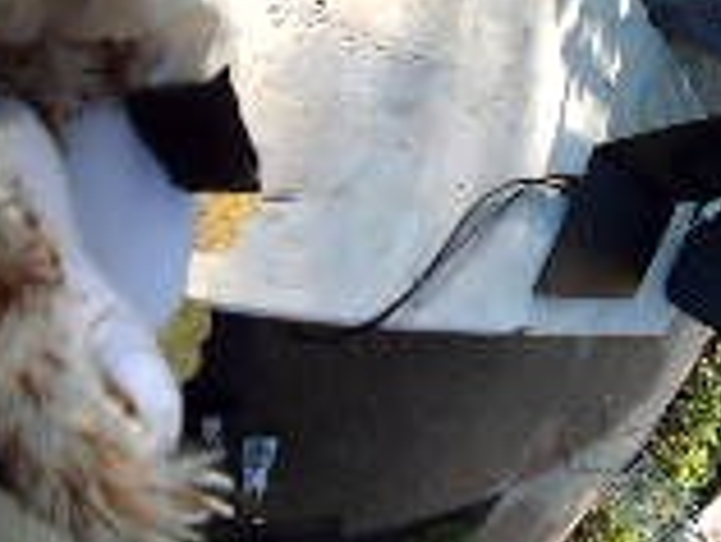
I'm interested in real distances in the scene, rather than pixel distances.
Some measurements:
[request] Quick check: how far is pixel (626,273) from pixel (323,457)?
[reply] 112.7cm
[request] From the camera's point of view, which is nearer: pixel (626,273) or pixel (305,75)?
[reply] pixel (305,75)
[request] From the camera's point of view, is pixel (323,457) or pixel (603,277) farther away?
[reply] pixel (323,457)
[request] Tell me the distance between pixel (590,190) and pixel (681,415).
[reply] 420.1cm
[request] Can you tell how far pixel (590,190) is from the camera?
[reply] 41.1cm
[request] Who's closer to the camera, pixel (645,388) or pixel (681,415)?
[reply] pixel (645,388)
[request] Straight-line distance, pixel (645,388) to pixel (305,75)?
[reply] 312.5cm
